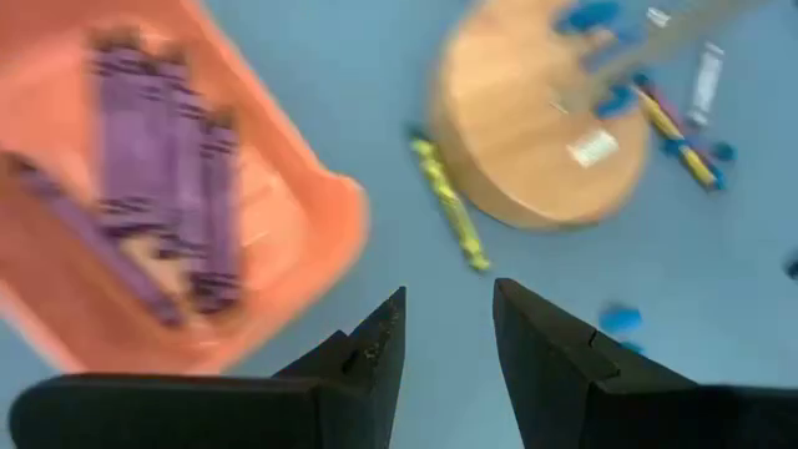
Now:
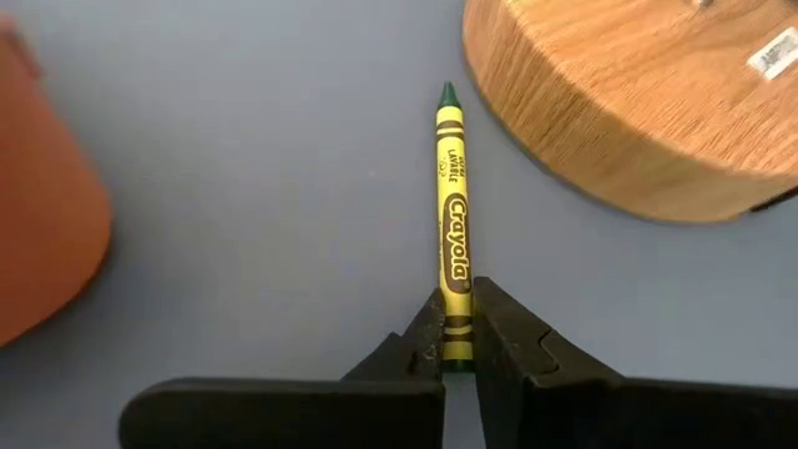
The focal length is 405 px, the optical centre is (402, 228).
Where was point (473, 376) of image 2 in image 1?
on the gripper
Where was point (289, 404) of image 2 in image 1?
on the gripper
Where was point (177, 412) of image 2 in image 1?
on the gripper
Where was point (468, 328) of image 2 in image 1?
on the gripper
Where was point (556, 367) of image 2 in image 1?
on the gripper
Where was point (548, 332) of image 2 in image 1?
on the gripper
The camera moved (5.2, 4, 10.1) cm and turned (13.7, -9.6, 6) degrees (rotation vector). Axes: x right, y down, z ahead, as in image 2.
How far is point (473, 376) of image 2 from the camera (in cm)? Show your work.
In image 1: it moves with the camera, so can't triangulate
Estimated depth ≈ 8.1 cm
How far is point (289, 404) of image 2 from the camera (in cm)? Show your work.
In image 1: it moves with the camera, so can't triangulate
Estimated depth ≈ 3.5 cm
